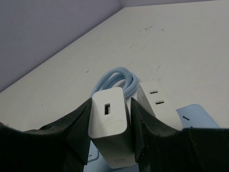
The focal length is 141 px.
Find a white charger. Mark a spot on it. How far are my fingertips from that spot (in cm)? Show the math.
Where the fingertips would meet: at (112, 102), depth ≈ 14.9 cm
White charger: at (109, 132), depth ≈ 10.8 cm
Ahead = object depth - fingertip depth = 10.8 - 14.9 = -4.1 cm
Right of the fingertips ≈ -0.1 cm
Down from the fingertips ≈ 1.8 cm
Straight-line distance = √(ahead² + right² + down²) = √((-4.1)² + (-0.1)² + 1.8²) = 4.5 cm
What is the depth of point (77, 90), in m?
0.34
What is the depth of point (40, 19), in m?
0.51
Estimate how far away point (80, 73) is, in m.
0.39
